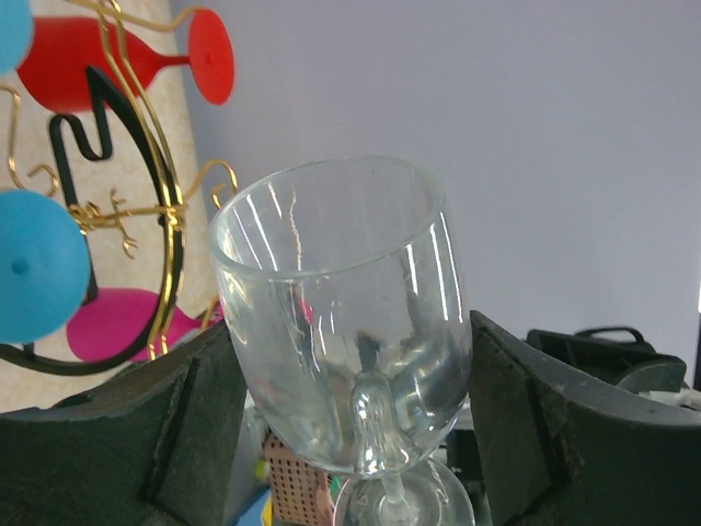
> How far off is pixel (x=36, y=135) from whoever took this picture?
50.5 centimeters from the camera.
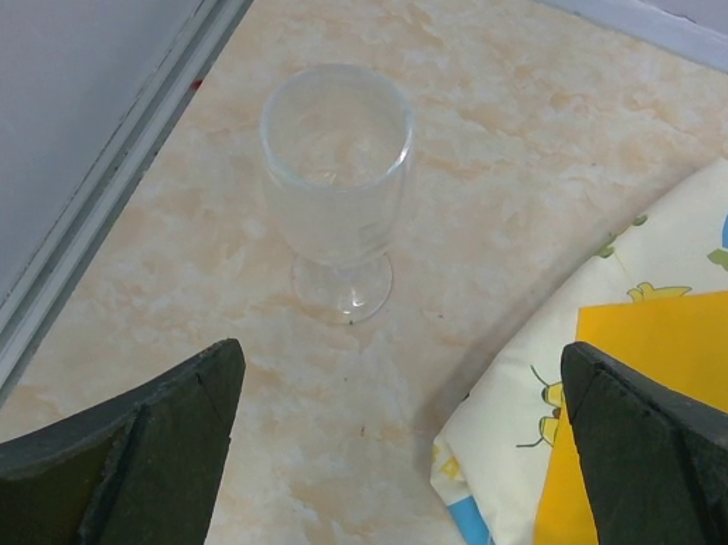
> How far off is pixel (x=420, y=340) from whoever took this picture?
36.5 centimeters from the camera.
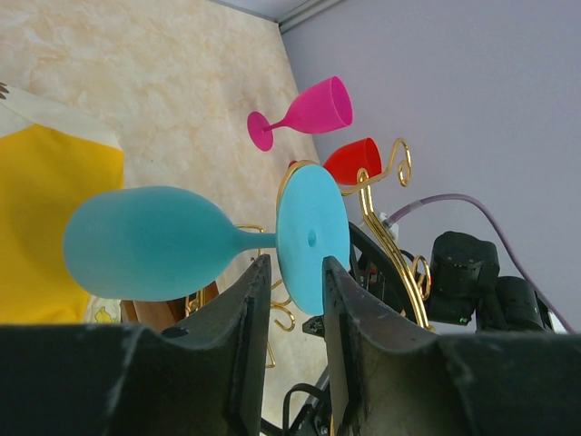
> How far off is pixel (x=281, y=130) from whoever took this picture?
71.8 centimeters from the camera.
